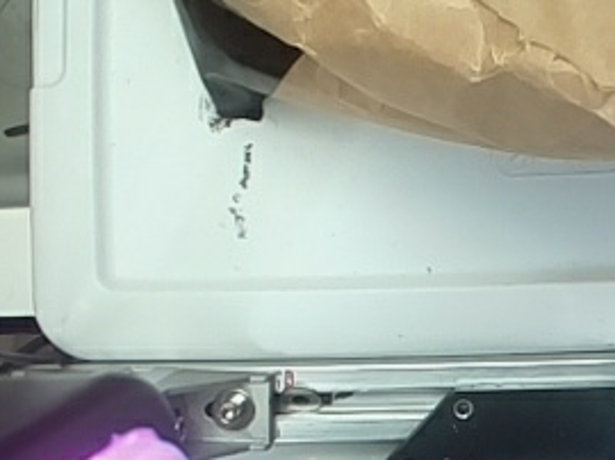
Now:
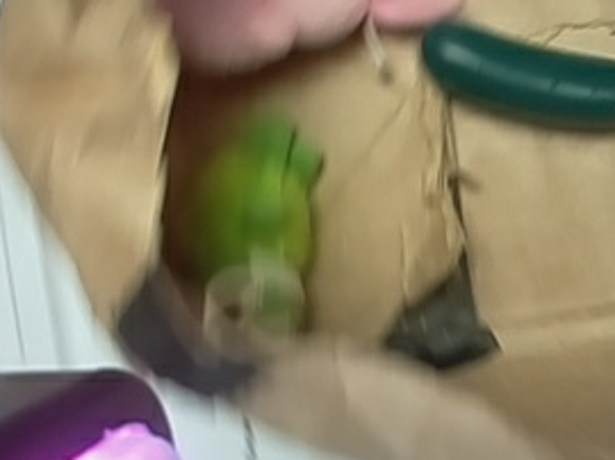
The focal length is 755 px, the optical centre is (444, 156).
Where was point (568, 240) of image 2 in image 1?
[549, 29]
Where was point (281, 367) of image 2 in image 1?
out of view
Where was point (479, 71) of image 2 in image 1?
out of view
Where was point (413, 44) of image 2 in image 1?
out of view
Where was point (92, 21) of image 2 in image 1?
out of view
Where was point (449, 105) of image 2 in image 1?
out of view
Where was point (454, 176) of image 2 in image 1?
out of view
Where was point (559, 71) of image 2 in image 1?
out of view
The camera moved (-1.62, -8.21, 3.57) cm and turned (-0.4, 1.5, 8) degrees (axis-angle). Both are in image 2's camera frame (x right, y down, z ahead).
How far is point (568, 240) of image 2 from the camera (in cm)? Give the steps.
Same point in image 1: (549, 29)
Lens distortion: small
Without the rotation = (549, 29) rotated by (0.4, -1.5, -8) degrees = (510, 12)
Parallax in y = 12 - 240 = -228 px
Pixels from centre = 12 - 156 = -144 px
Depth = (focal length × move down - pixels from centre × move ahead) / parallax = (755 × (-8.21) - (-144) × 3.57) / (-228) = (-6198.55 - (-514.08)) / (-228) = -5684.47 / (-228) = 24.9 cm
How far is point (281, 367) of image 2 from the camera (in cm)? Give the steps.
Same point in image 1: out of view, so can't triangulate
Estimated depth ≈ 13.4 cm
